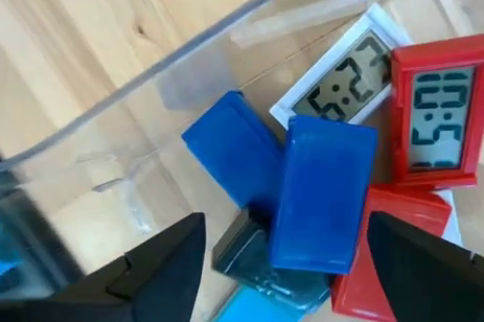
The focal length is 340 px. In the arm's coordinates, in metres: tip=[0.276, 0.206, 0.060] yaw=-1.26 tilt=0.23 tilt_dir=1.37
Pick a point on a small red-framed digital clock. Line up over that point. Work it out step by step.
Small red-framed digital clock: at (444, 108)
Where the gripper would land: (299, 197)
Gap right in the picture ≈ 0.055 m
Gap up in the picture ≈ 0.036 m
Picture right, in the arm's axes = (cos(yaw), sin(yaw)) = (cos(-1.26), sin(-1.26)) = (0.306, -0.952)
Picture up, in the arm's axes = (-sin(yaw), cos(yaw)) = (0.952, 0.306)
Move = gap right × picture right + gap up × picture up = 0.055 × (0.306, -0.952) + 0.036 × (0.952, 0.306) = (0.051, -0.041) m
Goal = tip + move = (0.276, 0.206) + (0.051, -0.041) = (0.327, 0.165) m
Distance to move = √(0.051² + (-0.041)²) = 0.065 m
Lined up before the move (within 0.02 m)? 0.065 ≥ 0.02, so no
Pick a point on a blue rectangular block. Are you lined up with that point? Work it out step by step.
Blue rectangular block: at (318, 192)
Where the gripper would land: (299, 197)
Gap right in the picture ≈ 0.007 m
Gap up in the picture ≈ 0.002 m
Picture right, in the arm's axes = (cos(yaw), sin(yaw)) = (cos(-1.26), sin(-1.26)) = (0.306, -0.952)
Picture up, in the arm's axes = (-sin(yaw), cos(yaw)) = (0.952, 0.306)
Move = gap right × picture right + gap up × picture up = 0.007 × (0.306, -0.952) + 0.002 × (0.952, 0.306) = (0.004, -0.006) m
Goal = tip + move = (0.276, 0.206) + (0.004, -0.006) = (0.280, 0.200) m
Distance to move = √(0.004² + (-0.006)²) = 0.007 m
Lined up (within 0.02 m)? 0.007 < 0.02, so yes
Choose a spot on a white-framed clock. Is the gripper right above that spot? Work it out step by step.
White-framed clock: at (350, 77)
Where the gripper would land: (299, 197)
Gap right in the picture ≈ 0.018 m
Gap up in the picture ≈ 0.048 m
Picture right, in the arm's axes = (cos(yaw), sin(yaw)) = (cos(-1.26), sin(-1.26)) = (0.306, -0.952)
Picture up, in the arm's axes = (-sin(yaw), cos(yaw)) = (0.952, 0.306)
Move = gap right × picture right + gap up × picture up = 0.018 × (0.306, -0.952) + 0.048 × (0.952, 0.306) = (0.051, -0.002) m
Goal = tip + move = (0.276, 0.206) + (0.051, -0.002) = (0.327, 0.204) m
Distance to move = √(0.051² + (-0.002)²) = 0.051 m
Lined up (within 0.02 m)? 0.051 ≥ 0.02, so no
